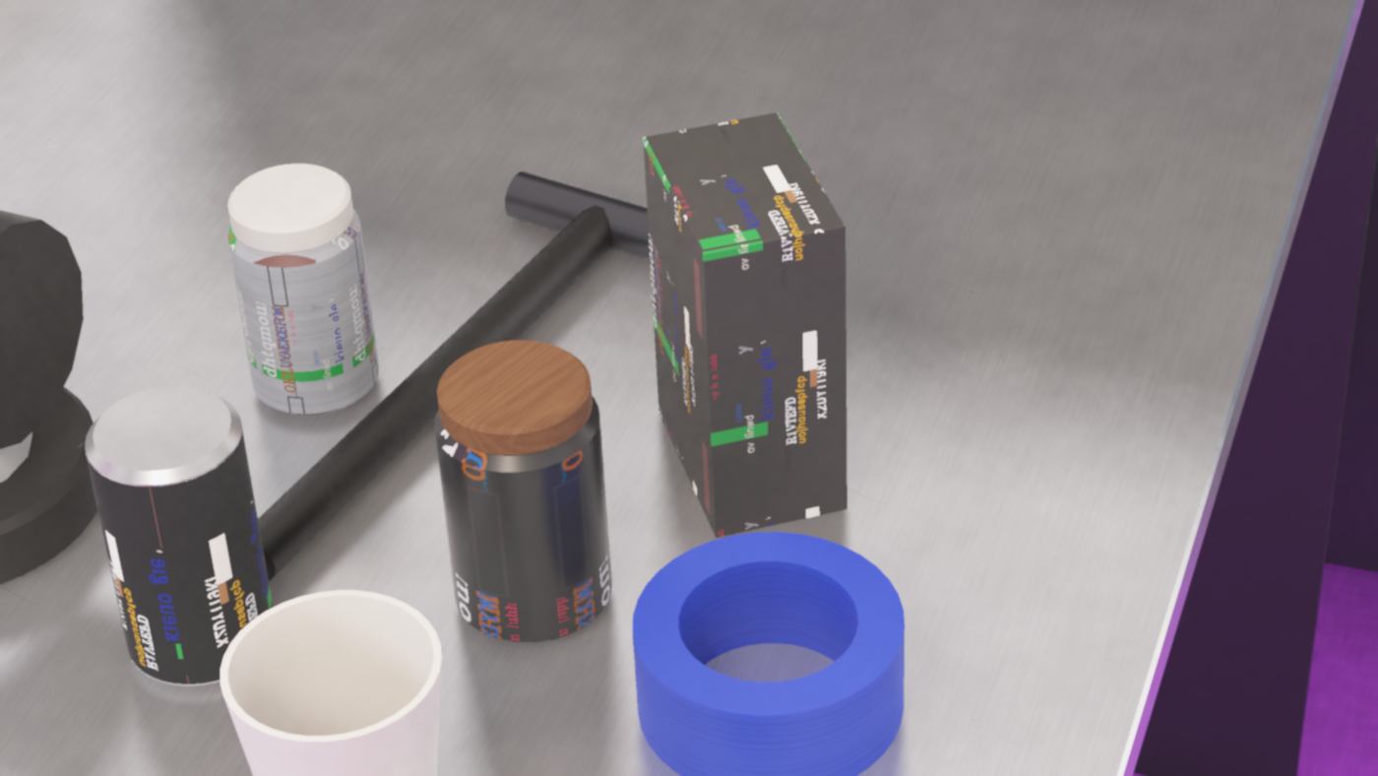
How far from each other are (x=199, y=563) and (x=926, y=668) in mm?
317

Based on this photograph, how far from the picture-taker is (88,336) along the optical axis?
1.462m

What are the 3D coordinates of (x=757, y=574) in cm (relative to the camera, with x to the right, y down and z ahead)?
(3.0, 8.1, 123.2)

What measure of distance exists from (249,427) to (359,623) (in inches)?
10.98

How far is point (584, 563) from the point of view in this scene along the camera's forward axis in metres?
1.242

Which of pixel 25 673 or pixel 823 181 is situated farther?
pixel 823 181

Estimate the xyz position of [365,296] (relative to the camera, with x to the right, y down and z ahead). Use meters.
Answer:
(-0.157, -0.044, 1.381)

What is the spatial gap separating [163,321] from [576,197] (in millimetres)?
224

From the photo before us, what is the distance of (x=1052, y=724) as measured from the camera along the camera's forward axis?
1.210 meters

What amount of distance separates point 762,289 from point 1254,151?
43.3 cm

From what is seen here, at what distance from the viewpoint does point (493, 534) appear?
48.01 inches

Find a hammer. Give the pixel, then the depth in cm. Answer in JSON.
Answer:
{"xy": [496, 320], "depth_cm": 141.8}

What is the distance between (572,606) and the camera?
1.250 metres

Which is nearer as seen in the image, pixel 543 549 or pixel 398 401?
pixel 543 549

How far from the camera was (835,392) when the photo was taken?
1.283 m

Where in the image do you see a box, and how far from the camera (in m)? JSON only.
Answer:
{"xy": [748, 322], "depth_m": 1.246}

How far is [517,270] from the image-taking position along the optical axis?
149.4 centimetres

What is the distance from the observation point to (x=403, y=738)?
1086 millimetres

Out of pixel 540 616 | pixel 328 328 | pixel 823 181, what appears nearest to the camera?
pixel 540 616
